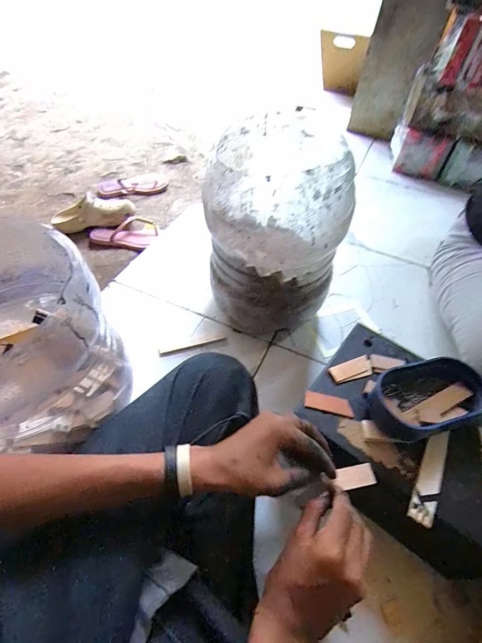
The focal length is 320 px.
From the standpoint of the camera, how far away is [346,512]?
0.324 meters

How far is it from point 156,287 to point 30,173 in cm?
73.4

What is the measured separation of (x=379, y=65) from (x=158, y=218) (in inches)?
36.19

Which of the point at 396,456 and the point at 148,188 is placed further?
the point at 148,188

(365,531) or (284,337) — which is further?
(284,337)

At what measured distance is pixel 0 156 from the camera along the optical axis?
4.138 ft

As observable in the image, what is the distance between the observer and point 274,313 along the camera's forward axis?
58.5 centimetres

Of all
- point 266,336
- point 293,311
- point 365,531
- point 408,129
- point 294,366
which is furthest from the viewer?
point 408,129

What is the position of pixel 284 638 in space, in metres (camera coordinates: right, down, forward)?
(0.037, 0.274, 0.280)

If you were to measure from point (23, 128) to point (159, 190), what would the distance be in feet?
2.202

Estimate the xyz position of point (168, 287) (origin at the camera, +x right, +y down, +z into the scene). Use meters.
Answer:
(-0.200, -0.095, 0.892)

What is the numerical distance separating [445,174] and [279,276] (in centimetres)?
87.0

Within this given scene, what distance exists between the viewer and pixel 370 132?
4.141ft

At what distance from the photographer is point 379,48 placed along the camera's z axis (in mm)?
1072

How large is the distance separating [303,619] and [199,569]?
0.125 meters

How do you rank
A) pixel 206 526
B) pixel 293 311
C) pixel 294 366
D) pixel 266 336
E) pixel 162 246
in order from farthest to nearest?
pixel 162 246
pixel 294 366
pixel 266 336
pixel 293 311
pixel 206 526

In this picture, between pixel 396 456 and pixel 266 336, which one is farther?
pixel 266 336

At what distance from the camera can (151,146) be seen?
119.3 centimetres

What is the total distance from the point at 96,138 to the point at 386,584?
1.473 metres

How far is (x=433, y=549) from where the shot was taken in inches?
17.55

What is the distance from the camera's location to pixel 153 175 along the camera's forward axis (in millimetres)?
1086

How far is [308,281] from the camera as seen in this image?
539 millimetres

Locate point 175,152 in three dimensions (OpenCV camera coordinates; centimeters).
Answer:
(-24.1, -62.4, 119.8)
